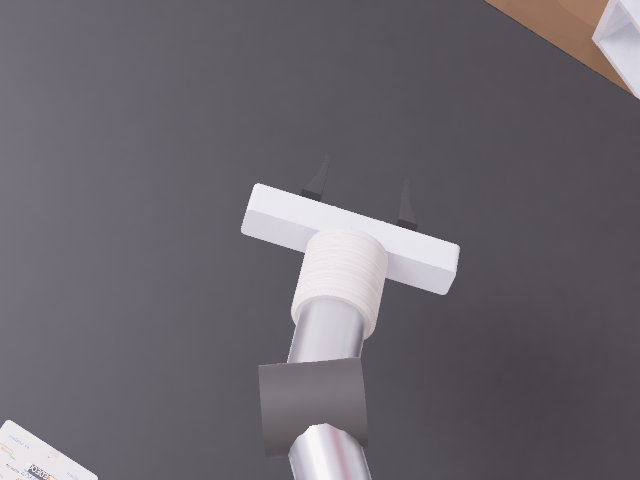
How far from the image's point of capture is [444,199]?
4.010 feet

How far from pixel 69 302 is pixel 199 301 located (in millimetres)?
103

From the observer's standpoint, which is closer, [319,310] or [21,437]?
[319,310]

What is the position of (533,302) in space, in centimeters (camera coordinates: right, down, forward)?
(16.9, 5.0, 120.0)

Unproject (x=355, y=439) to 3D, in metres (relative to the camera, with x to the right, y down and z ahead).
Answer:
(0.021, 0.119, 0.898)

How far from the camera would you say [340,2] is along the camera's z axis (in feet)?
4.155

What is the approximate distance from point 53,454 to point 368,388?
9.81 inches

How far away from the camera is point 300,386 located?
89.5 cm

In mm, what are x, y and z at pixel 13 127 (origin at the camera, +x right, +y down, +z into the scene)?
(-251, -92, 1237)

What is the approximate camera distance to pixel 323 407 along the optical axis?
89.1 cm

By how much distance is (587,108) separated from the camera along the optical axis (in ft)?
4.077

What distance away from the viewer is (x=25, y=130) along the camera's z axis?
1.236 metres

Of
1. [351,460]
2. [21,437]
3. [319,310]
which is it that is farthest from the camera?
[21,437]

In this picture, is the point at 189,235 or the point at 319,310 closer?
the point at 319,310

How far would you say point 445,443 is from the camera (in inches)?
46.10

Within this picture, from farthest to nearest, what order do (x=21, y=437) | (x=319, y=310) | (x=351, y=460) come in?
(x=21, y=437)
(x=319, y=310)
(x=351, y=460)

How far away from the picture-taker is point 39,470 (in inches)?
45.82

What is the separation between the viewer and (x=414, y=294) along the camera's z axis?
120.2 centimetres

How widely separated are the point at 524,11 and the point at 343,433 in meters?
1.224

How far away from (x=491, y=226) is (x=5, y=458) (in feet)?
1.390

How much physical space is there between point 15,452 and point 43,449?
0.022m

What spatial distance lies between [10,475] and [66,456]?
45mm

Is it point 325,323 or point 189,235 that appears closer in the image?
point 325,323
